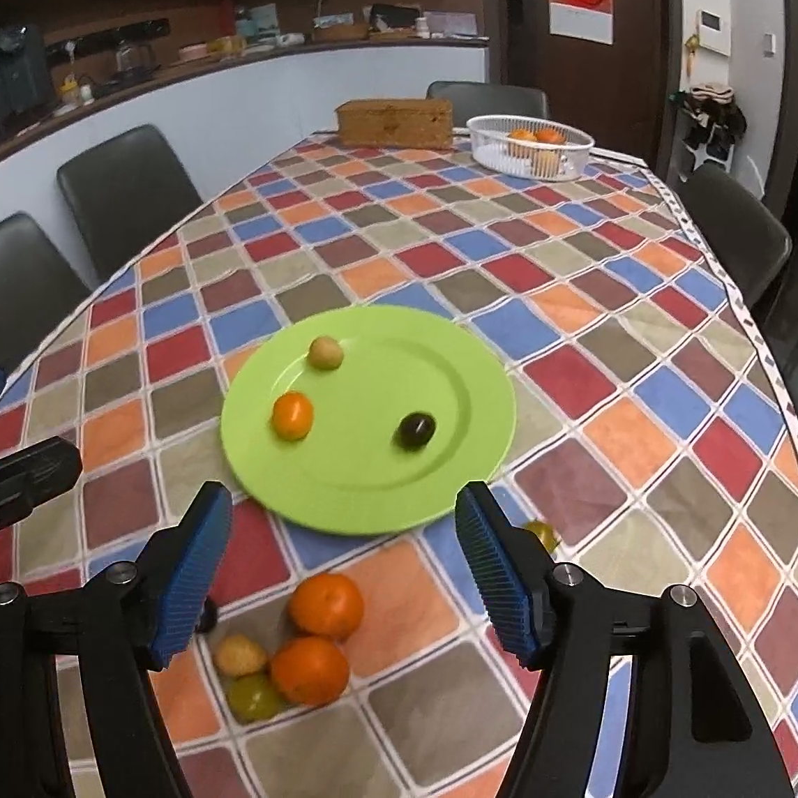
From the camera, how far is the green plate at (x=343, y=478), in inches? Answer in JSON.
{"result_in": 11.4}
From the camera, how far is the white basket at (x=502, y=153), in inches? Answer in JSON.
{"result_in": 27.8}
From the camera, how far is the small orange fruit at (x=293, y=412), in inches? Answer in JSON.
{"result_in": 12.0}
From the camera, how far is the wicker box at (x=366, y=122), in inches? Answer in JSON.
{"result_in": 33.0}
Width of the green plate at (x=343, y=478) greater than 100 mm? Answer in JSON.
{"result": true}
